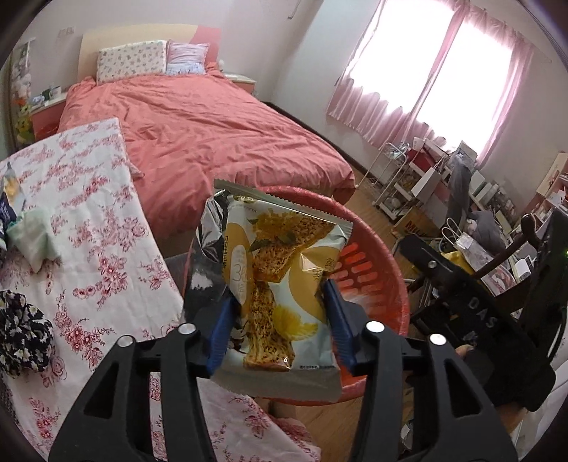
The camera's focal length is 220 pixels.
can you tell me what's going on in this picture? a black gripper is holding a crinkly yellow and clear packet over a red tub in a bedroom, with a flower-patterned cloth on the left and a bed behind.
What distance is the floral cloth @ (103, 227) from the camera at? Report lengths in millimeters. 163 mm
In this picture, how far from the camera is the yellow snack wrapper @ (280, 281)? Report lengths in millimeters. 108 mm
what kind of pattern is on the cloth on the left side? it has a red floral pattern on a white background.
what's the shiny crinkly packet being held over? a red round tub
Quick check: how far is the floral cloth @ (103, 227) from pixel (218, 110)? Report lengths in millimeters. 1178 mm
